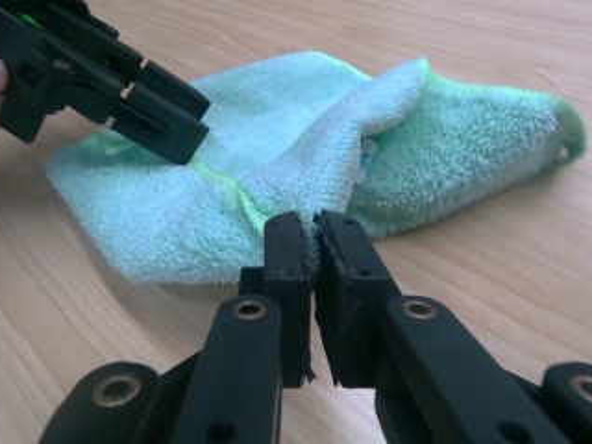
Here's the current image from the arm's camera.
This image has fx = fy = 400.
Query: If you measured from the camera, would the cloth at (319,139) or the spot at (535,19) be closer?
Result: the cloth at (319,139)
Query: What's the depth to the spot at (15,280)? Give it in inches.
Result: 7.4 in
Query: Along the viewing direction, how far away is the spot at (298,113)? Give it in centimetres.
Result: 24.6 cm
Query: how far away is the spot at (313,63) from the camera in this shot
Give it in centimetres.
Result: 26.6 cm
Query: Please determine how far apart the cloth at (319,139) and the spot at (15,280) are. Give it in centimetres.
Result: 16.0 cm
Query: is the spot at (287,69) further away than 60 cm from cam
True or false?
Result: false
